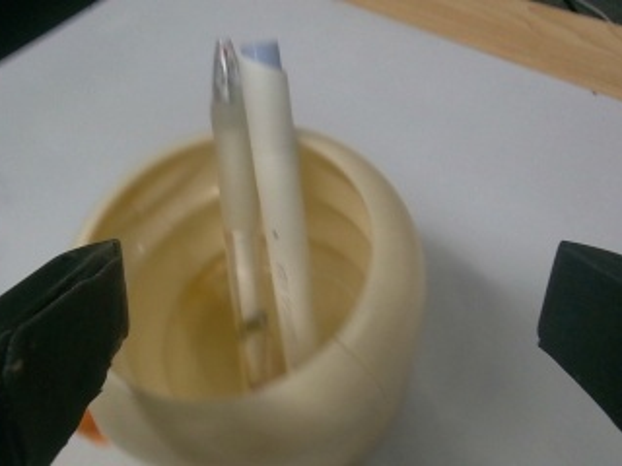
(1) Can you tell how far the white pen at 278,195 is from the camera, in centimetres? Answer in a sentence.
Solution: The depth of the white pen at 278,195 is 11.7 centimeters.
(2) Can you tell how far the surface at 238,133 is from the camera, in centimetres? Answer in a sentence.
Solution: The depth of the surface at 238,133 is 12.0 centimeters.
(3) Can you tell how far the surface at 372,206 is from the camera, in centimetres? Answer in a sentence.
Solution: The depth of the surface at 372,206 is 10.9 centimeters.
